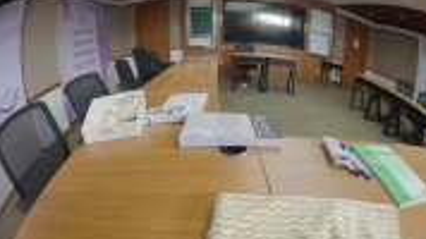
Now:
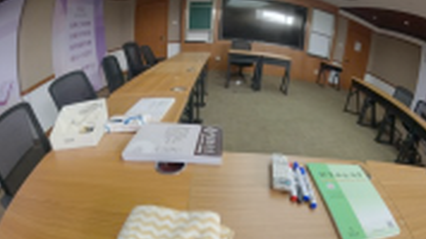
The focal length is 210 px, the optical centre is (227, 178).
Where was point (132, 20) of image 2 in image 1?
[134, 27]
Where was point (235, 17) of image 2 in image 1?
[235, 21]
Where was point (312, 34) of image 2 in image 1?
[312, 34]
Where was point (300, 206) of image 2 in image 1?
[358, 178]
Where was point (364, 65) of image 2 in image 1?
[364, 61]
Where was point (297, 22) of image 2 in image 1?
[296, 23]
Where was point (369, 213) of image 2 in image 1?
[409, 183]
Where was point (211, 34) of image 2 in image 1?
[214, 39]
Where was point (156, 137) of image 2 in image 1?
[209, 124]
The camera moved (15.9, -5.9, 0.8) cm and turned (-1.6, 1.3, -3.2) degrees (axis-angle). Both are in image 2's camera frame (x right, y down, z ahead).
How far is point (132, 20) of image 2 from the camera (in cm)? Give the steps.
In image 1: (134, 27)
Lens distortion: too large to triangulate
Estimated depth ≈ 405.2 cm
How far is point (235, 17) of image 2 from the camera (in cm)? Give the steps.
In image 1: (235, 21)
Lens distortion: too large to triangulate
Estimated depth ≈ 422.9 cm
